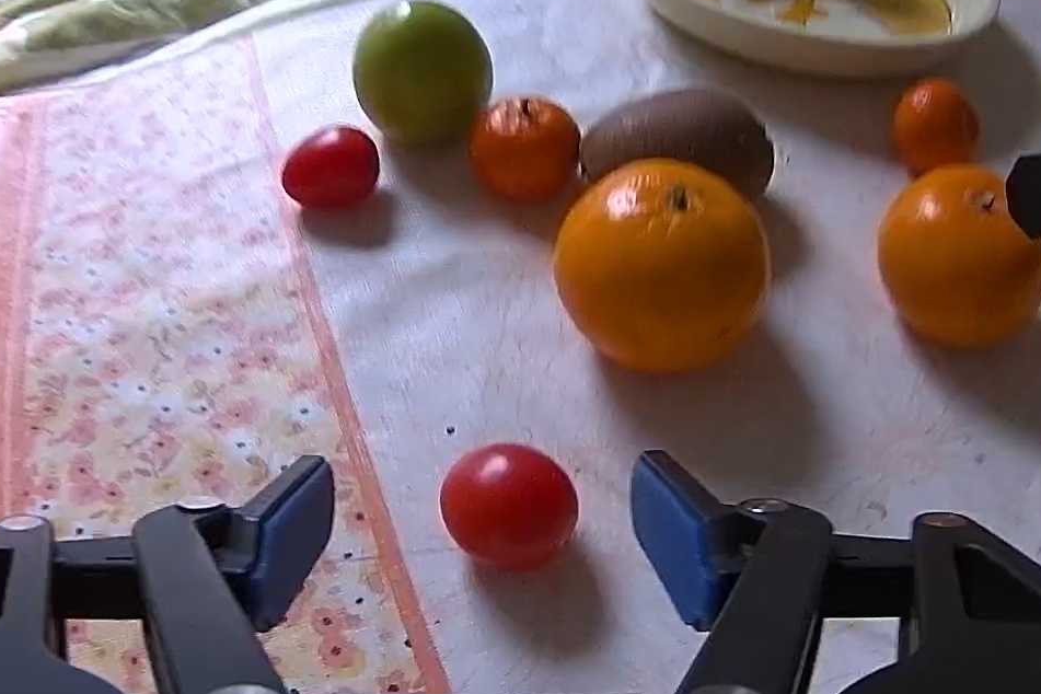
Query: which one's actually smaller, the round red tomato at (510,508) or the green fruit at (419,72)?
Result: round red tomato
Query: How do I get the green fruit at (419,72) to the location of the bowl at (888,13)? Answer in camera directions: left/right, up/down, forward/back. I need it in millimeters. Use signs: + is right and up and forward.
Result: [224, 59, 69]
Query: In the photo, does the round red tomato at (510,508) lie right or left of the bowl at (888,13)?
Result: left
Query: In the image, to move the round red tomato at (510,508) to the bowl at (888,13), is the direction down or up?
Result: up
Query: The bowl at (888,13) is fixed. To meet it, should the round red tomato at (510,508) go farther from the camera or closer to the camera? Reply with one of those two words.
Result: farther
